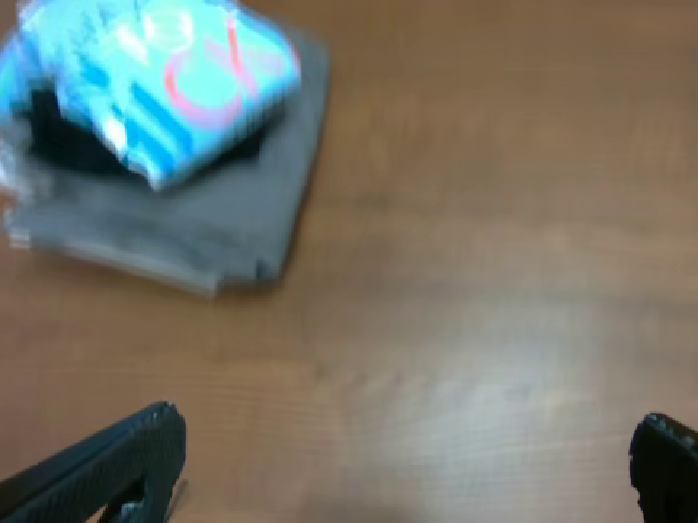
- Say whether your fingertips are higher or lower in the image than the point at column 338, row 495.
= Higher.
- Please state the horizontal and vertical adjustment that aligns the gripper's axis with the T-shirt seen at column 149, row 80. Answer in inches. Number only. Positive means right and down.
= -7.8, -1.6
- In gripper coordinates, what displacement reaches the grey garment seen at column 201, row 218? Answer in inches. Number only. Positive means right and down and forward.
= -6.8, 2.5, 11.4
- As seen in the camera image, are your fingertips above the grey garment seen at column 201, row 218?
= Nope.
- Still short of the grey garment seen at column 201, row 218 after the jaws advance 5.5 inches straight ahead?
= Yep.
